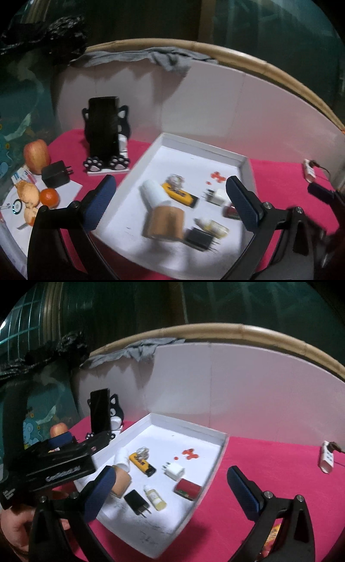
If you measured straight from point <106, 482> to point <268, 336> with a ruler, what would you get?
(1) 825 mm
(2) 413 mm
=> 2
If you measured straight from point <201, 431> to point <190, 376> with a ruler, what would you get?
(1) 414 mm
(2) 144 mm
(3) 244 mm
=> 2
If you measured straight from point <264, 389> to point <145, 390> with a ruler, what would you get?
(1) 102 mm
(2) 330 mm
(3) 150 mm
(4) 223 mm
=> 2
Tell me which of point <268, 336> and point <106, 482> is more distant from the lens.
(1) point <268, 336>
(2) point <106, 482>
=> 1
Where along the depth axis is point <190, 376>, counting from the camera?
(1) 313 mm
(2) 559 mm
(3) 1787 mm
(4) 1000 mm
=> 1
